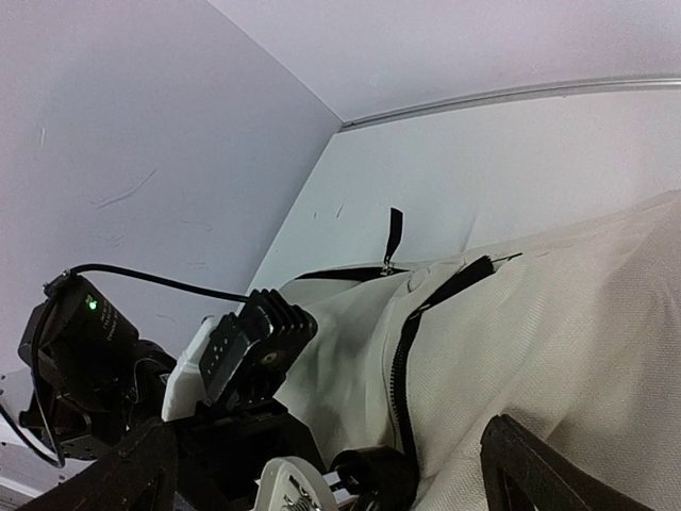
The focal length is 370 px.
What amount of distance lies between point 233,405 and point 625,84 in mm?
500

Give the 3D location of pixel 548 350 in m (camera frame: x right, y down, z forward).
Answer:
(0.068, 0.030, 0.099)

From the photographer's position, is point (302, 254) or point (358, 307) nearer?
point (358, 307)

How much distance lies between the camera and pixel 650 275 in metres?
0.09

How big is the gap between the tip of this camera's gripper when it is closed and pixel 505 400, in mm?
53

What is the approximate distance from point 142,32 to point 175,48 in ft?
0.23

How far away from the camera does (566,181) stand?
31.5 centimetres

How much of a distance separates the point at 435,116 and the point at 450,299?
0.45 meters

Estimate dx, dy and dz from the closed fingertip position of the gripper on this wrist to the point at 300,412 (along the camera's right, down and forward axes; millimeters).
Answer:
(-24, 53, 136)

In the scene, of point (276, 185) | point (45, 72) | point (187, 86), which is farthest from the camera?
point (276, 185)

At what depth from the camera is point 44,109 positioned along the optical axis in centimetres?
42.6

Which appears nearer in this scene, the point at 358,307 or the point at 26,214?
the point at 358,307

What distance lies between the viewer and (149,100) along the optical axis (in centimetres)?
53.5

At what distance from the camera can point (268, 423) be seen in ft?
0.57

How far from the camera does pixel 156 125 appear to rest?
0.55 metres

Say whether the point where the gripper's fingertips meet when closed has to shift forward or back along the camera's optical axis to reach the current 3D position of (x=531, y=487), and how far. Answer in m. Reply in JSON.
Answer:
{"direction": "back", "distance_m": 0.030}

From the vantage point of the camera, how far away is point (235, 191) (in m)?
0.65

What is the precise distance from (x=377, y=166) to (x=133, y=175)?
1.316 ft

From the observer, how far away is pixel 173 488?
88 mm

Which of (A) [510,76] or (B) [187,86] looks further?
(B) [187,86]

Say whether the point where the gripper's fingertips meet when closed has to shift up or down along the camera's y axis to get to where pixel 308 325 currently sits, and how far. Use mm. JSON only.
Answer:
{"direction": "up", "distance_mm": 23}

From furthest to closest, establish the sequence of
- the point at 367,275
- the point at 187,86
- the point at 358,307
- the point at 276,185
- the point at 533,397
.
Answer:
the point at 276,185 → the point at 187,86 → the point at 367,275 → the point at 358,307 → the point at 533,397

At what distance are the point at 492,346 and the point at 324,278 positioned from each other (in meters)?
0.20

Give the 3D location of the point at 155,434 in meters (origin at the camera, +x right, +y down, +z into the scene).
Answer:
(-0.048, 0.048, 0.083)

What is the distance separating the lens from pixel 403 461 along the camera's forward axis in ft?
0.43

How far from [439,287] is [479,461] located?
0.303 ft

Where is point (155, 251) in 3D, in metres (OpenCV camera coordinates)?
(-0.302, -0.008, 0.577)
